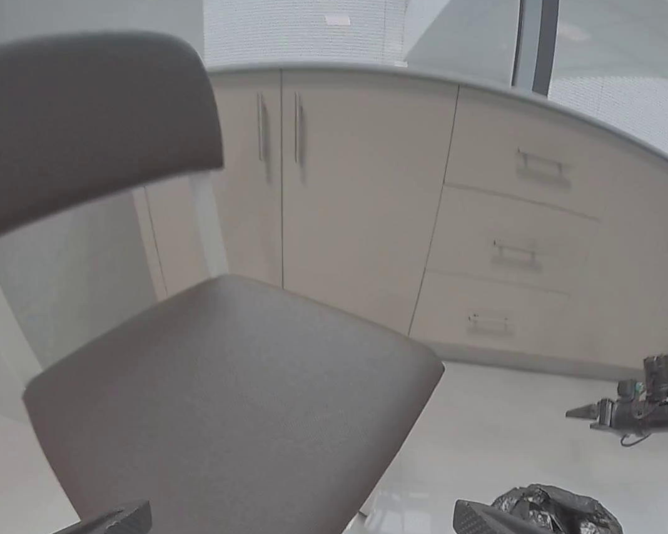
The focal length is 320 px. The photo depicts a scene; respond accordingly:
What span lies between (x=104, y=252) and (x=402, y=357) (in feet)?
2.410

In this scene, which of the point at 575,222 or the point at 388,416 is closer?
the point at 388,416

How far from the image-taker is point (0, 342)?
0.804 ft

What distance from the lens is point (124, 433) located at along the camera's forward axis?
221 millimetres

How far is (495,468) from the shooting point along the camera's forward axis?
2.221 feet

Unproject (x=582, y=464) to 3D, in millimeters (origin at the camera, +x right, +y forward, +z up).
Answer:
(726, 679, -501)

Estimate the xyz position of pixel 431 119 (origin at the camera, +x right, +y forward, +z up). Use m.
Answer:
(0.216, 0.704, 0.329)

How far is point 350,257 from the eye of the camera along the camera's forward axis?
86.0 cm

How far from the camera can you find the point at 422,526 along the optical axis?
53.4 centimetres

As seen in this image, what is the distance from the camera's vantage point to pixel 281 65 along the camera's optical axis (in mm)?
675

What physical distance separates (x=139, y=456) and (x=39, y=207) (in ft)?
0.894

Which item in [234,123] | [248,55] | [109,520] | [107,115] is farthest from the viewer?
[248,55]

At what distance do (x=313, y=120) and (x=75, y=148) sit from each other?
20.83 inches

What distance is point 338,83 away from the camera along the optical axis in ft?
2.247

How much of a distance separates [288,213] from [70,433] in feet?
2.227

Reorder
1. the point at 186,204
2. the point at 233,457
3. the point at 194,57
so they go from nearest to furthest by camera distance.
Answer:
the point at 233,457, the point at 194,57, the point at 186,204

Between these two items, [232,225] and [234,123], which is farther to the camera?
[232,225]

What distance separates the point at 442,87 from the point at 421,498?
0.898m

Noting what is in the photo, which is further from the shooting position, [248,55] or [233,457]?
[248,55]

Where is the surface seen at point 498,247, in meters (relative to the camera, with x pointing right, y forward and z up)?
(0.422, 0.812, 0.062)

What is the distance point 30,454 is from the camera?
52.5cm

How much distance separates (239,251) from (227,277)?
37.4 cm

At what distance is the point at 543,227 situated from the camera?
0.774m
